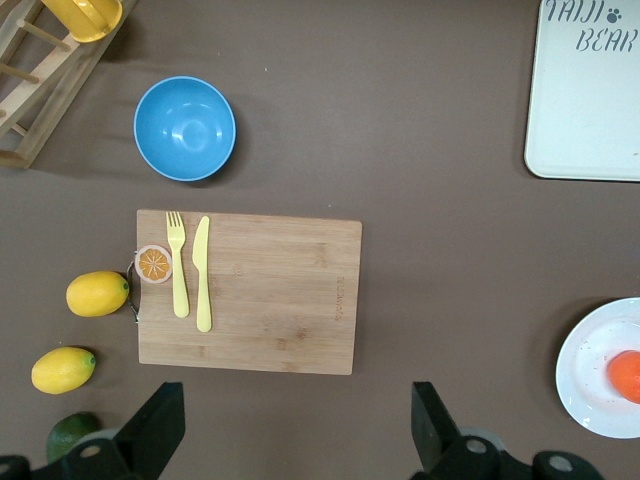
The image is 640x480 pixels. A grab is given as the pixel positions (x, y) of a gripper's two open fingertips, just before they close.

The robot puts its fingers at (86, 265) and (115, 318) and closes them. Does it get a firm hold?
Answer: Yes

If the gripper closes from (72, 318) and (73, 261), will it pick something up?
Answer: No

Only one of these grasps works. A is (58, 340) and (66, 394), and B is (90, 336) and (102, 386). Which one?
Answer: A

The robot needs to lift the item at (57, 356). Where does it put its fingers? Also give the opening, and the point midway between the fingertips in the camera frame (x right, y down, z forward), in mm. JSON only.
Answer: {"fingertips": [[48, 344], [85, 390]], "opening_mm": 88, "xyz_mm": [-383, 184, 574]}

